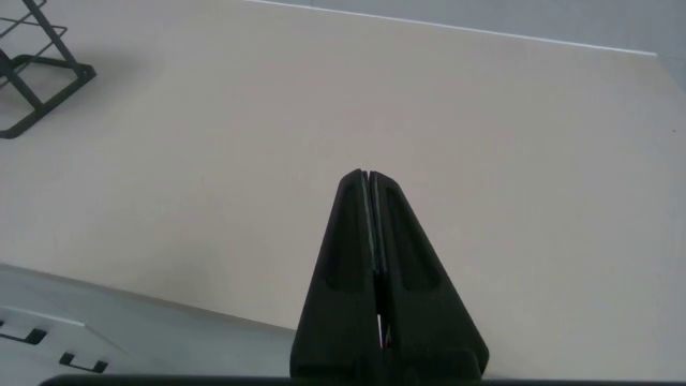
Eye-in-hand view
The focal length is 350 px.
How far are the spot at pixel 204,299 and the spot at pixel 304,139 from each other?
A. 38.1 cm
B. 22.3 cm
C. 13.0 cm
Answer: B. 22.3 cm
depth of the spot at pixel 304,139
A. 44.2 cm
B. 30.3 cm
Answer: A. 44.2 cm
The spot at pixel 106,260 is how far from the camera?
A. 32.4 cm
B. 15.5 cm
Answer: A. 32.4 cm
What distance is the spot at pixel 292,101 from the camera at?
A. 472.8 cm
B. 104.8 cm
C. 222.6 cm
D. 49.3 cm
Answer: D. 49.3 cm
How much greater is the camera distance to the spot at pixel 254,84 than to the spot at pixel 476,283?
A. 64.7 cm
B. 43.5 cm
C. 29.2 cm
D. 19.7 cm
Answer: D. 19.7 cm
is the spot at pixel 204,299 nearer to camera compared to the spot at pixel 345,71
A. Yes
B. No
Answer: A. Yes
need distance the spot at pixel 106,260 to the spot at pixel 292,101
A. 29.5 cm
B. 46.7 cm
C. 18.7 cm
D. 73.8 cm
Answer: A. 29.5 cm
